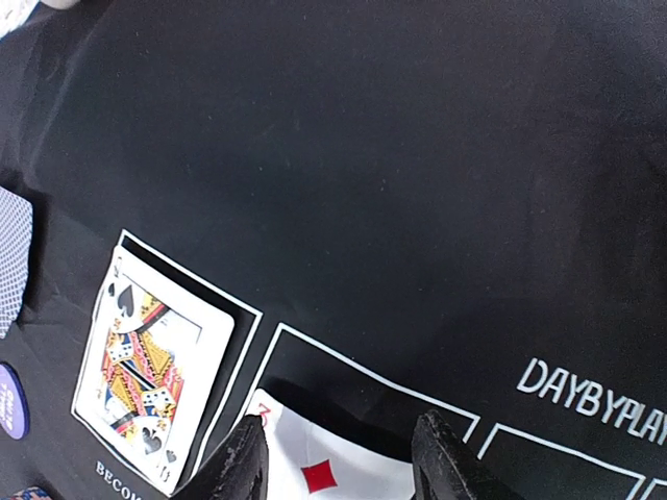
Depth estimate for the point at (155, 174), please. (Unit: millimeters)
Looks like 125mm.
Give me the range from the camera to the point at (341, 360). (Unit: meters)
0.104m, roughly.
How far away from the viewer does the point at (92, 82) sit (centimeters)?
Somewhere near 14.0cm.
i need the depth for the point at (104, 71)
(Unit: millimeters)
139mm from the camera.
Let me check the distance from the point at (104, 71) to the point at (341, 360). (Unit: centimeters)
Estimated: 17.6cm.
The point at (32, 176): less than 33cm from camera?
yes
